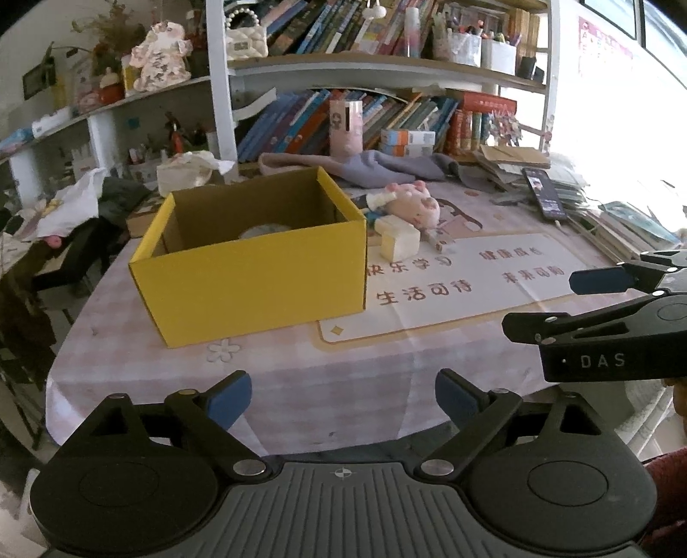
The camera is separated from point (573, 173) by 682 millimeters.
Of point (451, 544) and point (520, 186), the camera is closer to point (451, 544).
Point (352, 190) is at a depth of 703 millimeters.
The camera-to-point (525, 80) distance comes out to 672 millimeters.
